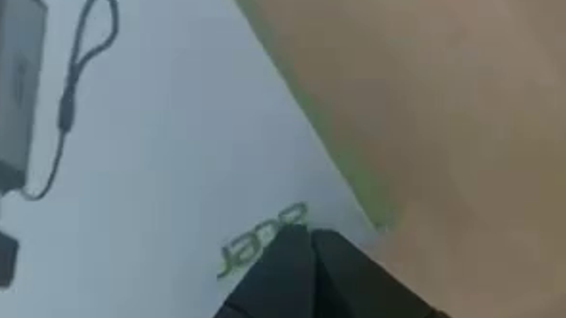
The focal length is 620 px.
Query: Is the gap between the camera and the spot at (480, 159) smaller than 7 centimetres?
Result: No
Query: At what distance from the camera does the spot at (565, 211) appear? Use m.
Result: 0.116 metres
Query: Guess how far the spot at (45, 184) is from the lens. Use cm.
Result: 10.7 centimetres
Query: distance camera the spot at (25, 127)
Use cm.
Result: 10.6 centimetres
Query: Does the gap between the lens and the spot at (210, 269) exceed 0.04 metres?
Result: Yes
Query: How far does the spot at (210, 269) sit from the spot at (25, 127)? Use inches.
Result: 1.6 inches
